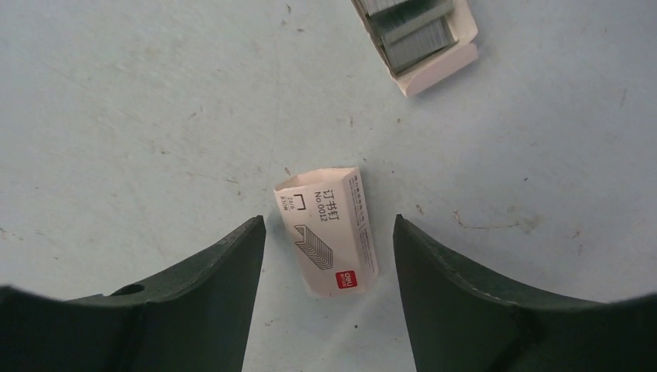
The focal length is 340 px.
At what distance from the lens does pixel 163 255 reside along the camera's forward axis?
0.17 m

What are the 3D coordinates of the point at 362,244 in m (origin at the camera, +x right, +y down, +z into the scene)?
(0.013, 0.025, 0.144)

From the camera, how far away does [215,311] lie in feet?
0.28

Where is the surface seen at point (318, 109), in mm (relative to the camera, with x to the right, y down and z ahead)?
(-6, -32, 140)

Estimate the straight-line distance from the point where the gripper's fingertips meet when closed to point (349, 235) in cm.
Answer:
1.5

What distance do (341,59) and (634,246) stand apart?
6.40 inches

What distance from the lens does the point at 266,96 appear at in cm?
13.9

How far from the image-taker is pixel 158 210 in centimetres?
15.8

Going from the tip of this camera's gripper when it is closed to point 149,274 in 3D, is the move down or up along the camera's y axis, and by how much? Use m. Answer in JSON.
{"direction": "down", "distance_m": 0.029}

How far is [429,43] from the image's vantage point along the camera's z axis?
125mm

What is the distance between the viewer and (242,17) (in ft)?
0.42

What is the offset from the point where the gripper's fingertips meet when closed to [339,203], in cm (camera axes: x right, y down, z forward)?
(0.5, -1.0, -1.7)

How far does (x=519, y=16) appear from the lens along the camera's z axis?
12.6cm

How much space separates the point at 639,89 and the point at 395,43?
102mm

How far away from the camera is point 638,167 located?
0.14 metres

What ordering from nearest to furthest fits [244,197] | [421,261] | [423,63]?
[421,261] → [423,63] → [244,197]

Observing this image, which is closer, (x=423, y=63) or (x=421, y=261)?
(x=421, y=261)

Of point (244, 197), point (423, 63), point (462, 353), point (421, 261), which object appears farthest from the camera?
point (244, 197)

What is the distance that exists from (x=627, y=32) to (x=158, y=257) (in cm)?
22.5

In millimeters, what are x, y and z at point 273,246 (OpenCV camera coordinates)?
(-28, 29, 163)

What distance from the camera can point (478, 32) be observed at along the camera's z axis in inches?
5.06

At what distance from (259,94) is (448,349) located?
0.11 meters

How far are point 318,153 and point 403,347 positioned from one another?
11.7cm

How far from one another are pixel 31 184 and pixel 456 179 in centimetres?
19.7

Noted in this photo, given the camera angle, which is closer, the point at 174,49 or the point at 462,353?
the point at 462,353

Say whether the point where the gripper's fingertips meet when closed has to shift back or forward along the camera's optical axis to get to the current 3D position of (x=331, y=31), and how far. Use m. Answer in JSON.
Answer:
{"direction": "back", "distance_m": 0.020}

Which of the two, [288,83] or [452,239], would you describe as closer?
[288,83]
